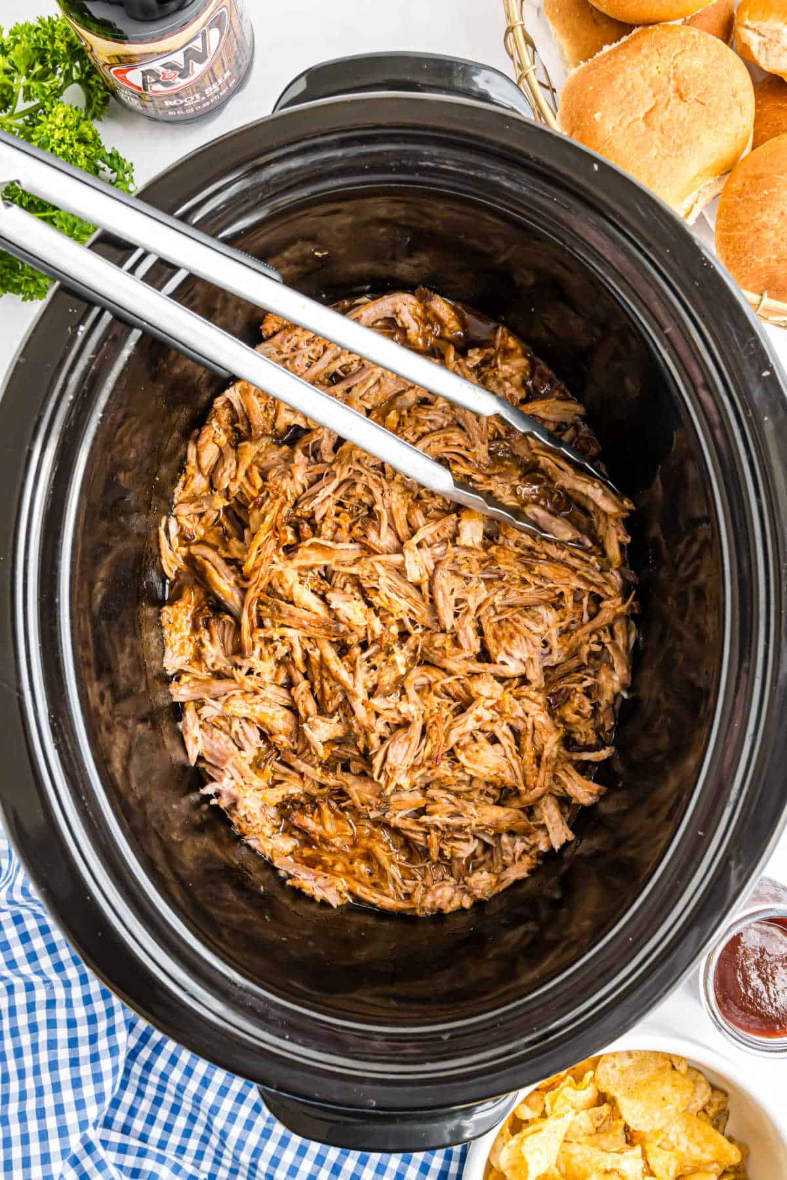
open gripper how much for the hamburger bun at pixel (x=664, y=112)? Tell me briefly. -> The hamburger bun at pixel (x=664, y=112) is roughly 0.081 meters across.
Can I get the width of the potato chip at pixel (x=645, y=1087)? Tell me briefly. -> The potato chip at pixel (x=645, y=1087) measures 0.036 meters across.
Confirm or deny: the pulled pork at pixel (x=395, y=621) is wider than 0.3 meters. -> no
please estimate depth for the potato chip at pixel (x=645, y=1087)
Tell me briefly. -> In this image, the depth of the potato chip at pixel (x=645, y=1087) is roughly 0.605 meters.
